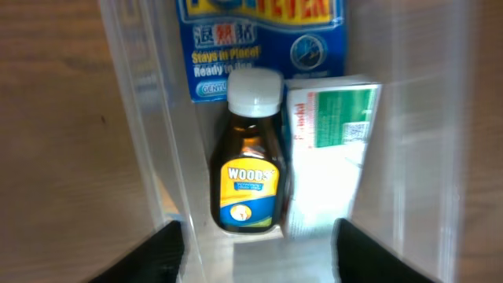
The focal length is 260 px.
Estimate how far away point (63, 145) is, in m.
0.198
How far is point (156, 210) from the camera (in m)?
0.214
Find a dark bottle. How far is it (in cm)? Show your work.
Pixel: (247, 163)
Opposite edges: (215, 150), (280, 150)
Size in pixels = 280 − 215 = 65 px
Actual size ≈ 4.0 cm
Depth = focal length × actual size ÷ size in pixels = 260 × 4.0 ÷ 65 = 16.0 cm
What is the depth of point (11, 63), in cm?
18.3
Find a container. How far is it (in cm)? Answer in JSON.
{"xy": [409, 34], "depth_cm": 19.5}
